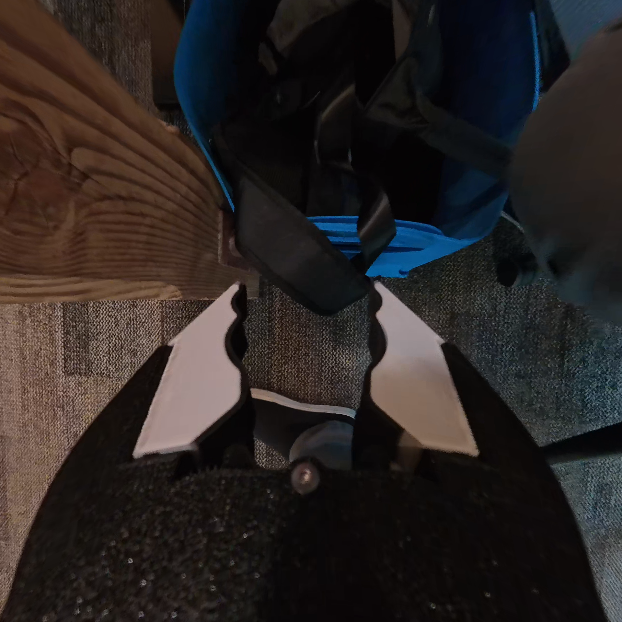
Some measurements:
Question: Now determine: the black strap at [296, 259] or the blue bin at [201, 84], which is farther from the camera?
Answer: the blue bin

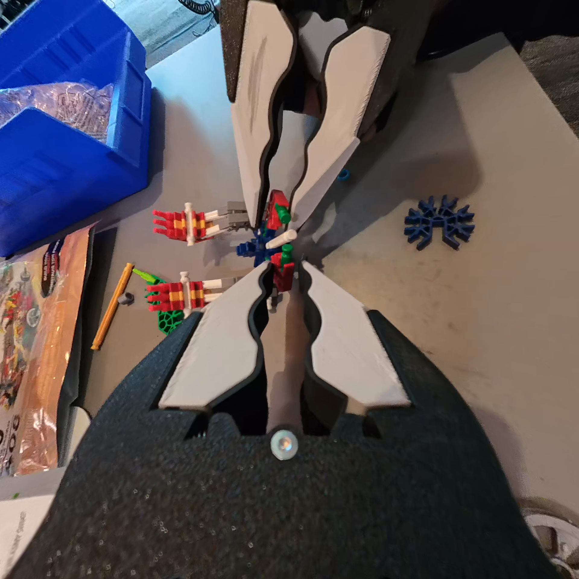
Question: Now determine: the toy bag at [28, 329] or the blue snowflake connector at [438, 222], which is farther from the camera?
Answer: the toy bag

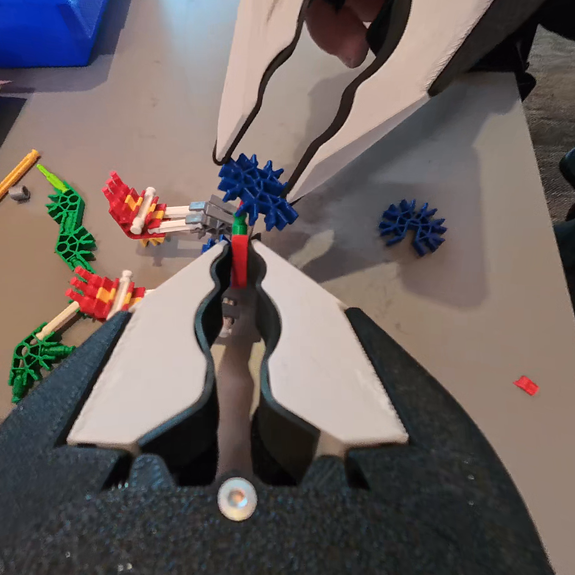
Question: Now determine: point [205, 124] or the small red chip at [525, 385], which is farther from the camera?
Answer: point [205, 124]

